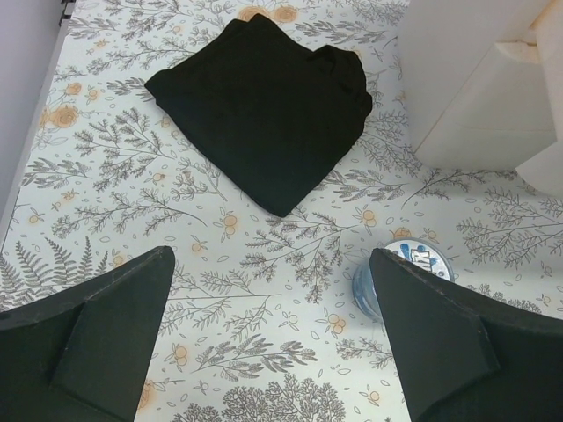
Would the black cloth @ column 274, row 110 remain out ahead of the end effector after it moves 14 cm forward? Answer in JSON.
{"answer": true}
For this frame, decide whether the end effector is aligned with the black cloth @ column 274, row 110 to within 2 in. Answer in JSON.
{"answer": false}
